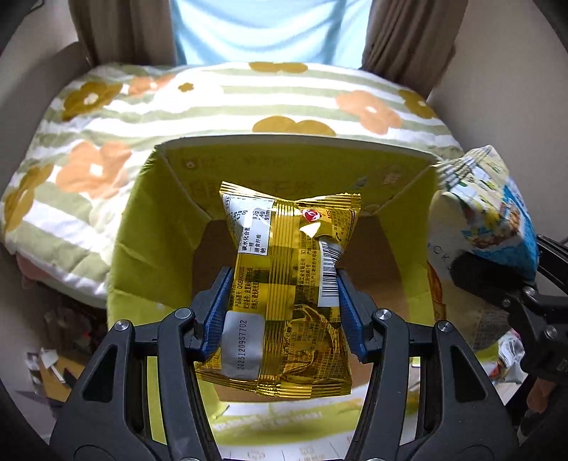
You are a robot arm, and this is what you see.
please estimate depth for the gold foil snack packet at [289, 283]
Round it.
About 10 centimetres
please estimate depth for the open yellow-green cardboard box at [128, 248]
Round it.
About 13 centimetres
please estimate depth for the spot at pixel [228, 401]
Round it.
About 17 centimetres
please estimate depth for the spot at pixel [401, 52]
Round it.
About 89 centimetres
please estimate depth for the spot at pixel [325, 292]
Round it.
About 10 centimetres
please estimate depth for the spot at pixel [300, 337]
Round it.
About 9 centimetres
